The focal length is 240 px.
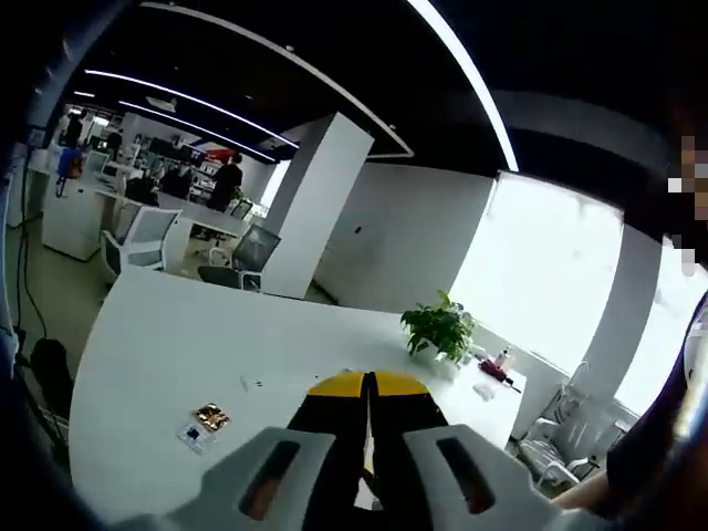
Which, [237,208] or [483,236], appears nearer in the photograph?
[483,236]

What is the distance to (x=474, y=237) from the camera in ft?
8.106

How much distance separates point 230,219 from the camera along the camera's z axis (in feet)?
8.804

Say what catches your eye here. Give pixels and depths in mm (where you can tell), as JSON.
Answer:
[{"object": "potted plant", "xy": [441, 328], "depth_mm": 1005}, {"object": "person", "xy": [227, 179], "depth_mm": 3497}, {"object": "dark sleeve", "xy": [664, 443]}, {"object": "long white table", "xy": [156, 343]}]

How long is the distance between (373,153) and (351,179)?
1197mm

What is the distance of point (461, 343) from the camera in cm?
99.5

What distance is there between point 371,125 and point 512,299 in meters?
2.971

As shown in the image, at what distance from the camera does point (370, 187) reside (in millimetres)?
3774

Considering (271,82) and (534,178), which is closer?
(534,178)

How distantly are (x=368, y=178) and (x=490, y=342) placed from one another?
3.151m

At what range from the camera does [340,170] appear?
9.406ft

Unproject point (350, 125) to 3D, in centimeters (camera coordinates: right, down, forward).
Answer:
(-10.7, -185.2, 269.2)

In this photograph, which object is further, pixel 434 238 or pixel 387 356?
pixel 434 238

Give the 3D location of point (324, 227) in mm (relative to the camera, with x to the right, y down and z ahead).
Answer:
(-445, -509, 3047)

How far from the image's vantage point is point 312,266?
3.153 meters

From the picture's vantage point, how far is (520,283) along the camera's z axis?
6.669ft

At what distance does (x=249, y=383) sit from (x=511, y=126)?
2.902 meters

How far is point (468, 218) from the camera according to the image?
2.562 metres
